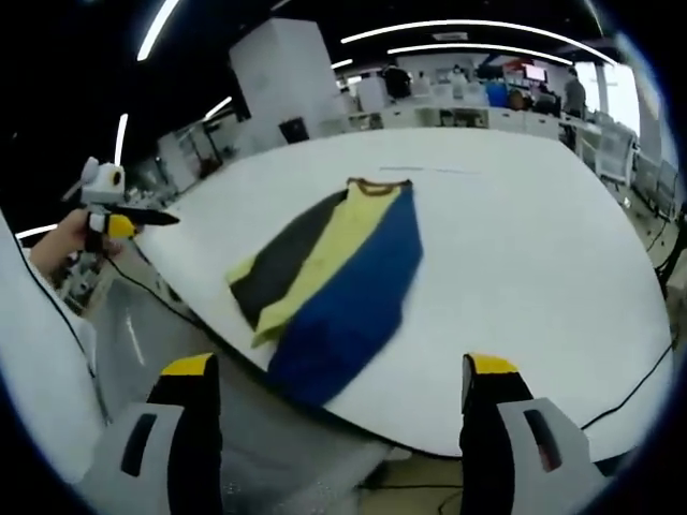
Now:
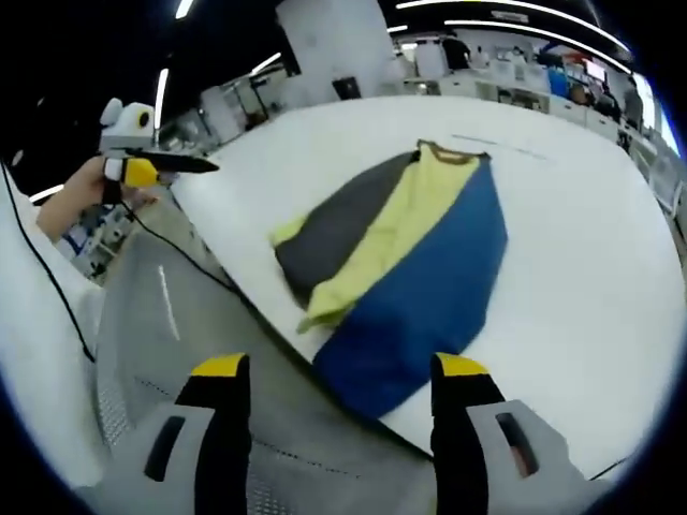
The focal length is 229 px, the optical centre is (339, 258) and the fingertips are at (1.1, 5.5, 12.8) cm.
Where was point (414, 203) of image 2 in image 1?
[340, 235]
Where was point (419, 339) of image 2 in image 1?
[346, 340]
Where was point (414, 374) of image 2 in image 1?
[347, 367]
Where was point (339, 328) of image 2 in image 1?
[283, 340]
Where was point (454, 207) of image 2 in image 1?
[374, 233]
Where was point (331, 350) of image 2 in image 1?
[280, 357]
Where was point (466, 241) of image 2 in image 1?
[381, 260]
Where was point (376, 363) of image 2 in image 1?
[314, 362]
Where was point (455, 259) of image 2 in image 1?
[372, 275]
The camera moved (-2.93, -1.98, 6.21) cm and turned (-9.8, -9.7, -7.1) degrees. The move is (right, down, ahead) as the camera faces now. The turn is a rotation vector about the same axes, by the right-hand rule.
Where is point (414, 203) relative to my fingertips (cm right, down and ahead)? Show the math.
Match in image 1: (340, 235)
Lens distortion: too large to triangulate
Estimated depth ≈ 29.7 cm
Right of the camera ≈ 10.4 cm
Down from the camera ≈ -7.6 cm
From the fingertips = (right, down, depth) - fingertips = (10.4, -7.6, 29.7) - (1.1, 5.5, 12.8) = (9.3, -13.1, 16.9) cm
Would closing now pinch that exact spot? no
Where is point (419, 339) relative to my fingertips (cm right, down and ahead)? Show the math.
Match in image 1: (346, 340)
Lens distortion: too large to triangulate
Estimated depth ≈ 16.9 cm
Right of the camera ≈ 6.4 cm
Down from the camera ≈ 6.6 cm
From the fingertips = (right, down, depth) - fingertips = (6.4, 6.6, 16.9) - (1.1, 5.5, 12.8) = (5.3, 1.1, 4.1) cm
Would closing now pinch that exact spot? no
